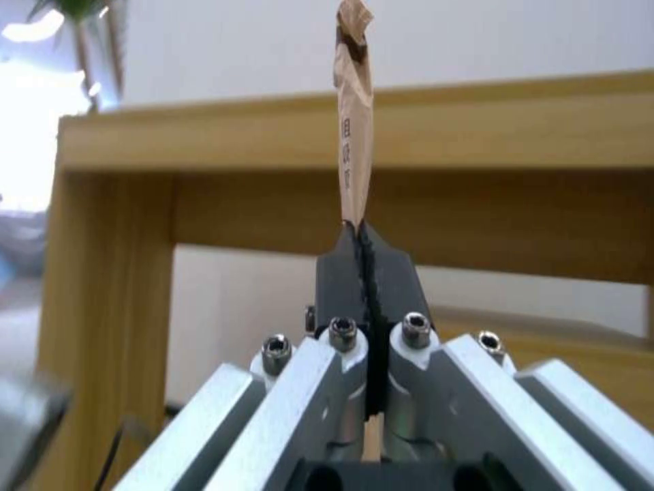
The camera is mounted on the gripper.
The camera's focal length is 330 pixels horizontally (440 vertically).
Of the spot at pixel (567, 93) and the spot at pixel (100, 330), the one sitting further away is the spot at pixel (100, 330).
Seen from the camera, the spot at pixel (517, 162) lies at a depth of 0.50 m.
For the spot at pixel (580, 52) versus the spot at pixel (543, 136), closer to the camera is the spot at pixel (543, 136).
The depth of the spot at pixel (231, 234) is 0.96 m.
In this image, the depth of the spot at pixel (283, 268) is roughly 1.21 m.
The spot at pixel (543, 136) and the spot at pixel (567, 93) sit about 0.05 m from each other.
